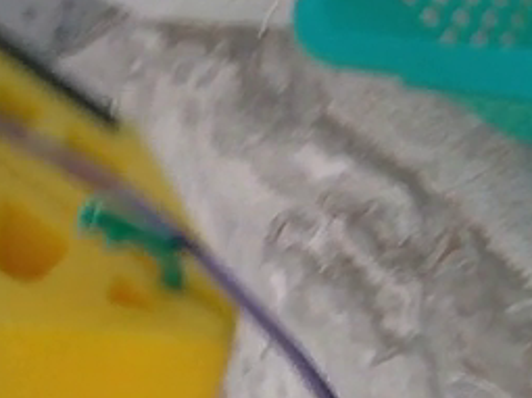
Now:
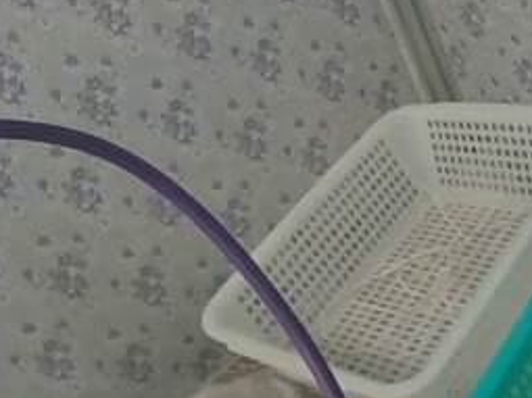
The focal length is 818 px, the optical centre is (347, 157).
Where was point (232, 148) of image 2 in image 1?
out of view
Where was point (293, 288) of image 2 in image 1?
out of view
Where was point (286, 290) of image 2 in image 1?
out of view
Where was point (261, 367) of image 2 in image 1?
[118, 22]
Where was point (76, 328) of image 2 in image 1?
out of view
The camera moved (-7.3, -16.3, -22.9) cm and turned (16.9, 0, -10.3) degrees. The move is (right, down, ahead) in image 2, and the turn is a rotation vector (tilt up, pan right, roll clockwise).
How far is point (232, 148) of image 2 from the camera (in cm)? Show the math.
In image 1: out of view, so can't triangulate
Depth ≈ 86.8 cm
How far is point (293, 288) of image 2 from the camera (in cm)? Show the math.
In image 1: out of view, so can't triangulate
Depth ≈ 80.8 cm
